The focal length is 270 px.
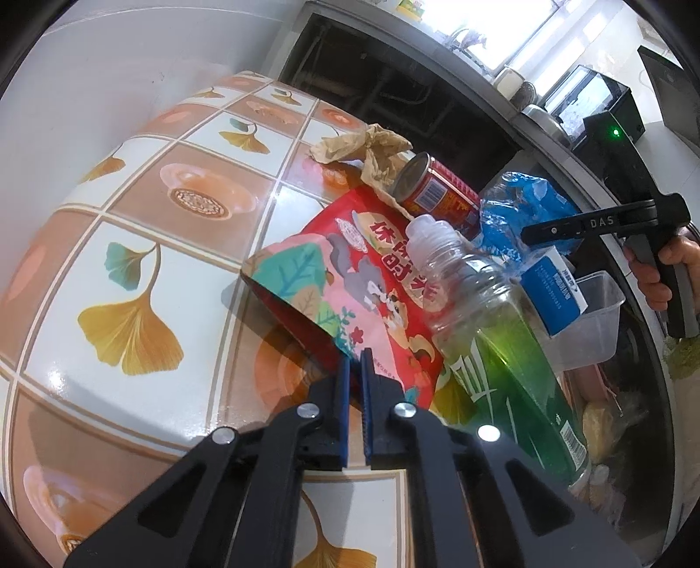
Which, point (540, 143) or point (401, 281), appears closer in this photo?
point (401, 281)

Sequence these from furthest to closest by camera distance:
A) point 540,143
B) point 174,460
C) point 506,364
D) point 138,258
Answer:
point 540,143, point 506,364, point 138,258, point 174,460

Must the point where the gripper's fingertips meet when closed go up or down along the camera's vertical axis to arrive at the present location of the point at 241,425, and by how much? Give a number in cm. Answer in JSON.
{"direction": "down", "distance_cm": 2.0}

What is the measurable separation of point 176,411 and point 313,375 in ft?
0.225

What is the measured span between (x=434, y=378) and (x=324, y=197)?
0.166 m

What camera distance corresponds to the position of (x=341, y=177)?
0.829 ft

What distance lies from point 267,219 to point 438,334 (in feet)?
0.445

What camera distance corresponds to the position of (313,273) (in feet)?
0.422

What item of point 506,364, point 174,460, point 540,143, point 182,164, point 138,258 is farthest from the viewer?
point 540,143

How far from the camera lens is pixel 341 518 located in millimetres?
91

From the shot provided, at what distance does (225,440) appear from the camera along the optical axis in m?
0.064

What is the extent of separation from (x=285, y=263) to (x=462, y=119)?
1.416m

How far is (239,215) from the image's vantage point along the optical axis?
0.157 meters

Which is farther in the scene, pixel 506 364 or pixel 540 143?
pixel 540 143

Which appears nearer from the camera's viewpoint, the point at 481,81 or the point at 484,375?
the point at 484,375

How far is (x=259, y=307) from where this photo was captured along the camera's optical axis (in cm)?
13.2

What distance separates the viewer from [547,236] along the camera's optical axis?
0.189 metres

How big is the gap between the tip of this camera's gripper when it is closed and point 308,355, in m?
0.021

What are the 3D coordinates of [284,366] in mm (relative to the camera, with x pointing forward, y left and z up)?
(123, 31, -35)

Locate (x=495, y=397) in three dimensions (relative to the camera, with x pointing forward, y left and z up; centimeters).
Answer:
(13.4, -8.7, -6.2)

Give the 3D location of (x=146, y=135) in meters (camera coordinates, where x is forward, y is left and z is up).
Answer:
(0.144, 0.168, 0.132)

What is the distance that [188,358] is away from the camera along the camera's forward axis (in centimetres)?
9.8

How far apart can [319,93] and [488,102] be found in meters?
0.861

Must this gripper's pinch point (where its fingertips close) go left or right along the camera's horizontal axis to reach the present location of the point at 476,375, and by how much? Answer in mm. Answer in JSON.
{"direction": "right", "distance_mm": 76}

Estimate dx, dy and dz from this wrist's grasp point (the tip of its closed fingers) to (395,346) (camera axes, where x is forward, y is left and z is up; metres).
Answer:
(0.018, -0.026, 0.005)

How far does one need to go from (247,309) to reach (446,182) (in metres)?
0.202

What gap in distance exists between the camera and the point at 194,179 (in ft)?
0.492
